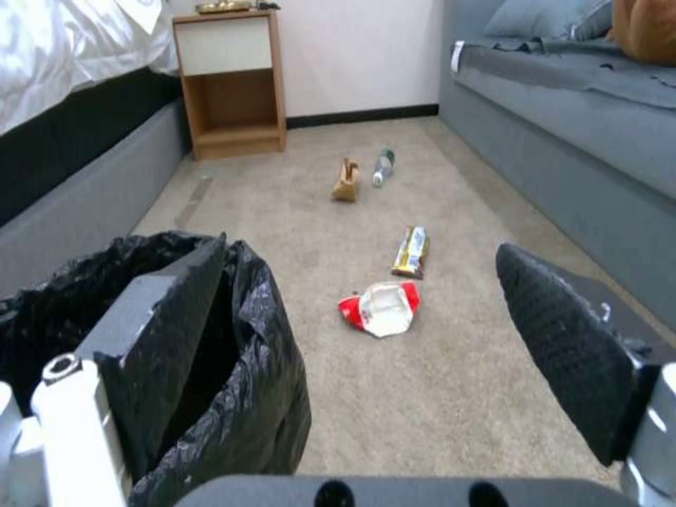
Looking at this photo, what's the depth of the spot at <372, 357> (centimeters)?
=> 63.2 centimeters
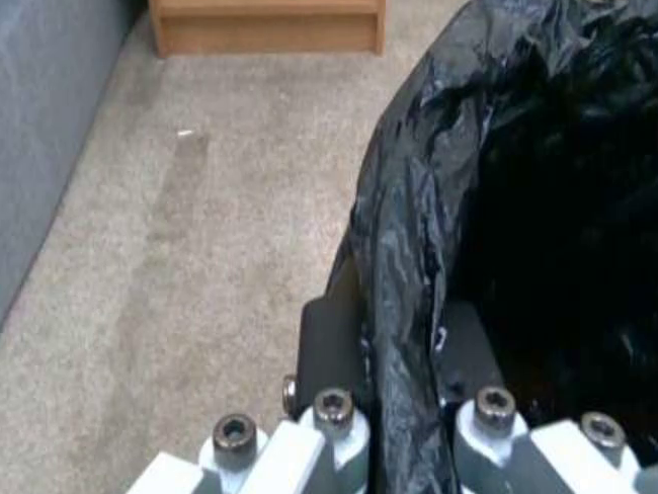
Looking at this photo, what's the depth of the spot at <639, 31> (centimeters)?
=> 15.6 centimeters
